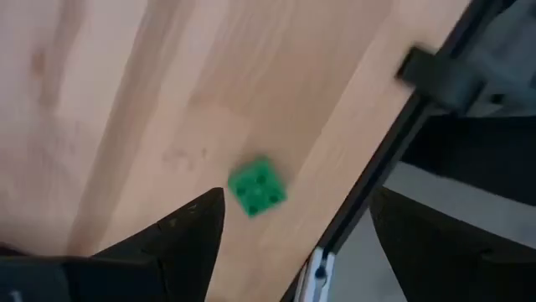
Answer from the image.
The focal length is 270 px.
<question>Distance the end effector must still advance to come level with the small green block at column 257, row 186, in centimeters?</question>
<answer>Still 8 cm.</answer>
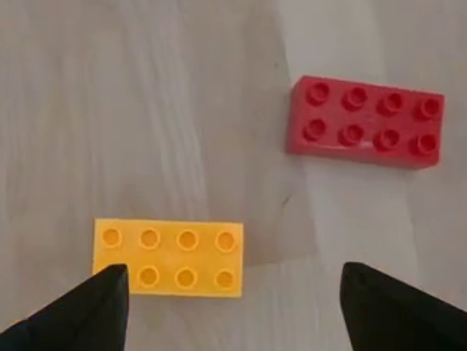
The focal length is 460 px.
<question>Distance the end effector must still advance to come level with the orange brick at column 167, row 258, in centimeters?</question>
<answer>Still 7 cm.</answer>
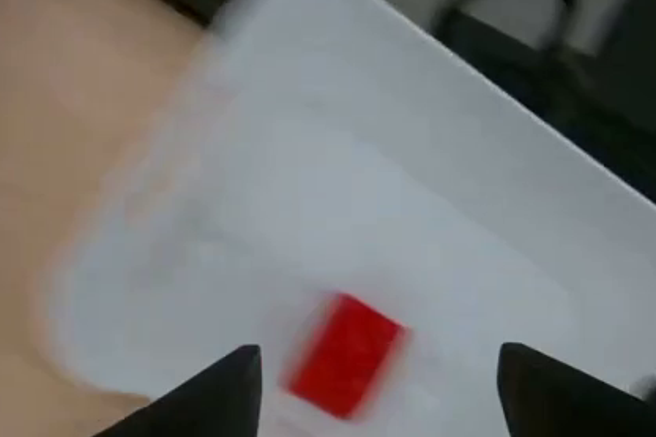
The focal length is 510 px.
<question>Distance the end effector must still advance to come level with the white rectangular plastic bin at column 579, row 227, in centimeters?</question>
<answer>Still 14 cm.</answer>
